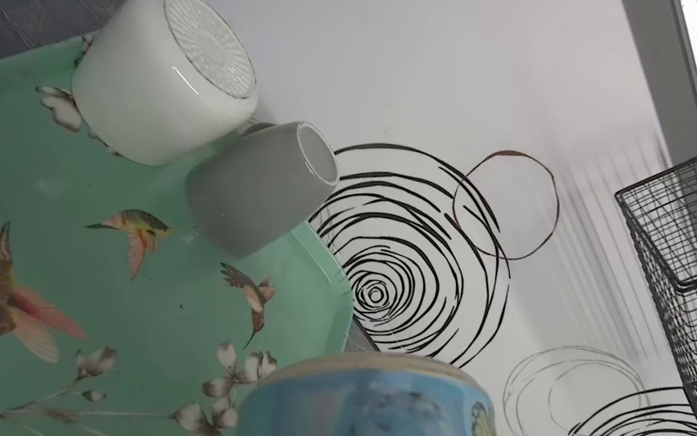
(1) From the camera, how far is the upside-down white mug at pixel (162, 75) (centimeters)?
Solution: Approx. 30.4 centimeters
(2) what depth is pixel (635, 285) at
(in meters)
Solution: Approx. 0.473 meters
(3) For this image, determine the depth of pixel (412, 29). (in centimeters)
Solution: Approx. 43.4 centimeters
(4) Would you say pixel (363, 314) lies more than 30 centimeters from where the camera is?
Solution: Yes
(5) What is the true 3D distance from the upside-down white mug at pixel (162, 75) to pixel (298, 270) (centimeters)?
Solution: Approx. 21.5 centimeters
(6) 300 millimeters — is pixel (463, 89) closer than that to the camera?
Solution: No
